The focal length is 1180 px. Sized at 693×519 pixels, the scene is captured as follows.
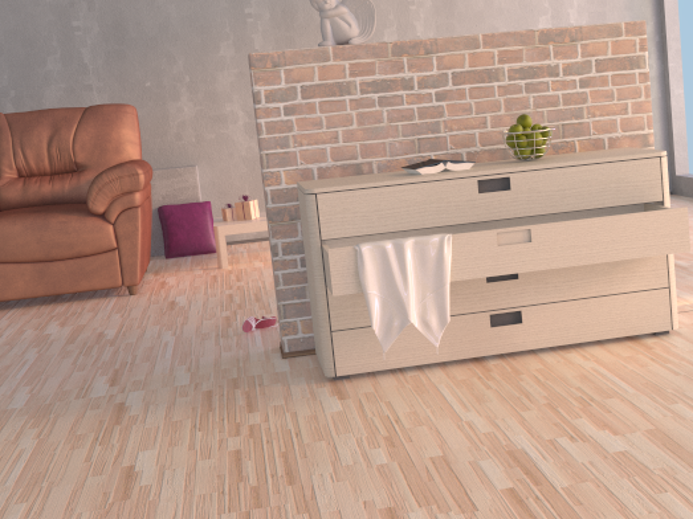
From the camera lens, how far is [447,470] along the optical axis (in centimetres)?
274

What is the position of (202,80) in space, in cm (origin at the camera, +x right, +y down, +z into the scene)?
(-91, -114, 759)

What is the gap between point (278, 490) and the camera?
2.75 metres

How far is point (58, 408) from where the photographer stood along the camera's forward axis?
12.5 ft

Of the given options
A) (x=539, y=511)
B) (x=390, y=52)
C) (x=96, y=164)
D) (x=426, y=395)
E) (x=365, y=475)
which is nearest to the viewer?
(x=539, y=511)

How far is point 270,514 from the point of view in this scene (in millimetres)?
2597

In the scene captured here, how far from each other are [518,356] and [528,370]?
0.61 feet

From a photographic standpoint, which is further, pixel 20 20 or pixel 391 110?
pixel 20 20

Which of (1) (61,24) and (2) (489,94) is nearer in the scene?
(2) (489,94)

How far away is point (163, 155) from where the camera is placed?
7.63 metres

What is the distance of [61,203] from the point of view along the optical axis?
648 cm

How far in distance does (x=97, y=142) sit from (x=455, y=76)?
302 cm

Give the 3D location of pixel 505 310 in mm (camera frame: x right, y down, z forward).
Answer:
(509, 164, 3739)

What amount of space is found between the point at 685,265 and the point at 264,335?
75.2 inches

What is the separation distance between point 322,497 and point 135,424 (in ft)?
3.28

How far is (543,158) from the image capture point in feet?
13.0

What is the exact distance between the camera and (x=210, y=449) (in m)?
3.15

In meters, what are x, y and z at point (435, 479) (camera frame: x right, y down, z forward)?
(0.20, 0.50, 2.68)

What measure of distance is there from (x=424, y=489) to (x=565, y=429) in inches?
19.4

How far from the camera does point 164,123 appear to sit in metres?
7.60

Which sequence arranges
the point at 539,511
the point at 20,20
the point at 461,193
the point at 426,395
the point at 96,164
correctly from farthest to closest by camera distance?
the point at 20,20, the point at 96,164, the point at 461,193, the point at 426,395, the point at 539,511

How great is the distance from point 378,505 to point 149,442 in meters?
0.94

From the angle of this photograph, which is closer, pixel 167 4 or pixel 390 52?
pixel 390 52
